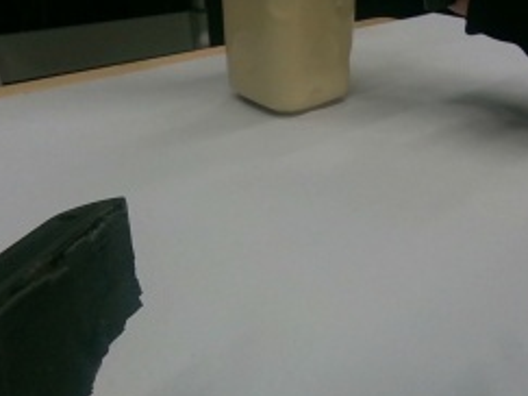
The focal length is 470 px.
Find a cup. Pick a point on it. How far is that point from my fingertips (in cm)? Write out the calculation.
Where the fingertips would meet: at (361, 231), depth ≈ 11.4 cm
Cup: at (290, 29), depth ≈ 33.5 cm
Forward = object depth - fingertip depth = 33.5 - 11.4 = 22.1 cm
Right of the fingertips ≈ -3.2 cm
Down from the fingertips ≈ -12.9 cm
Distance = sqrt(forward^2 + right^2 + down^2) = sqrt(22.1^2 + (-3.2)^2 + (-12.9)^2) = 25.8 cm
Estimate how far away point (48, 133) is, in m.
0.332
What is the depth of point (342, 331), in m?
0.186
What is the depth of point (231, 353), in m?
0.176
